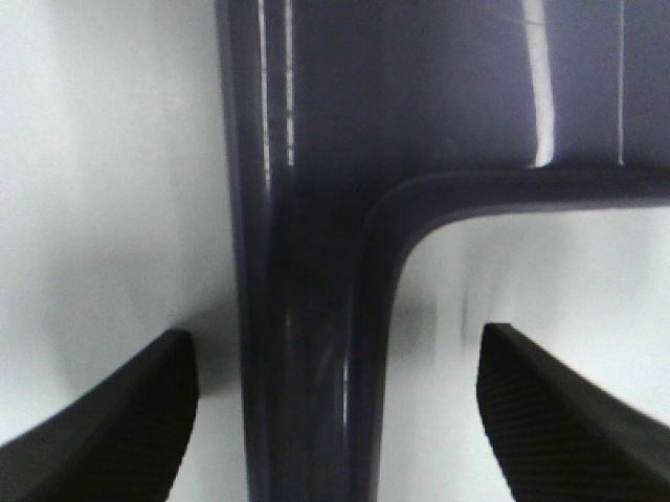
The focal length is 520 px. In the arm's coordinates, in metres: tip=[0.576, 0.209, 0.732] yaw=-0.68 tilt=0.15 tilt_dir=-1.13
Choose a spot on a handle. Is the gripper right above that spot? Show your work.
Handle: pixel (303, 355)
Spot straight below the gripper: (329, 350)
Gap right in the image ≈ -0.007 m
Gap up in the image ≈ -0.001 m
Image right, in the arm's axes = (cos(yaw), sin(yaw)) = (cos(-0.68), sin(-0.68)) = (0.778, -0.629)
Image up, in the arm's axes = (-sin(yaw), cos(yaw)) = (0.629, 0.778)
Move = gap right × image right + gap up × image up = -0.007 × (0.778, -0.629) + (-0.001) × (0.629, 0.778) = (-0.006, 0.004) m
Target = tip + move = (0.576, 0.209) + (-0.006, 0.004) = (0.570, 0.213) m
Distance to move = √((-0.006)² + 0.004²) = 0.007 m
Lined up (within 0.02 m)? 0.007 < 0.02, so yes
